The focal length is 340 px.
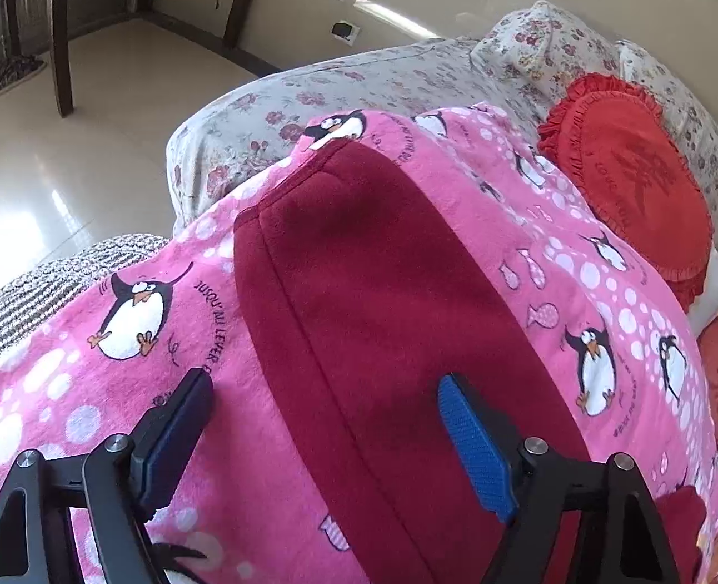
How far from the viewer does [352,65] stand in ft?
1.150

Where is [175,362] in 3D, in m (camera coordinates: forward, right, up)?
(0.108, -0.065, -0.025)

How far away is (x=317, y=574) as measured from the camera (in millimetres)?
78

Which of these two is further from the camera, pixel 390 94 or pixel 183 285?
pixel 390 94

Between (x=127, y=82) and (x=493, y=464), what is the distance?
4.665ft

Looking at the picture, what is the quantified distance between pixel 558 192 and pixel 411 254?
250 millimetres

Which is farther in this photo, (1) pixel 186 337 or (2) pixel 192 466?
(1) pixel 186 337

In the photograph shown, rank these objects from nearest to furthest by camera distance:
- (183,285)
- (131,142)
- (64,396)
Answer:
(64,396), (183,285), (131,142)

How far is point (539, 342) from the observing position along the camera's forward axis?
14.4cm

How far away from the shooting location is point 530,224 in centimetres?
17.2

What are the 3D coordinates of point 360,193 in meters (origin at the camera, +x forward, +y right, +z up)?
(0.134, 0.001, 0.040)

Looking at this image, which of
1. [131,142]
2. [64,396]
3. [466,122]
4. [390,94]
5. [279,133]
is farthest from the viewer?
[131,142]

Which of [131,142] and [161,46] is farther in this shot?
[161,46]

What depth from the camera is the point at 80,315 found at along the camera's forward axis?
0.340 feet

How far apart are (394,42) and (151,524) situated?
124.0 centimetres

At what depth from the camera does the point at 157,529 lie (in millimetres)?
73

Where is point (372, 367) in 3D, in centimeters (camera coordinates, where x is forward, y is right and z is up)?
(11.7, 0.5, -2.6)

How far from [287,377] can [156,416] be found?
0.157 ft

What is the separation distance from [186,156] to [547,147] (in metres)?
0.540

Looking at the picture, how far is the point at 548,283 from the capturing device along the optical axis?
0.154 metres

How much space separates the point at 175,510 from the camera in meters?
0.079

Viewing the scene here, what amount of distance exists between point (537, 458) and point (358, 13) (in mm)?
1277

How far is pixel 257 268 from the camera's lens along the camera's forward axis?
131mm
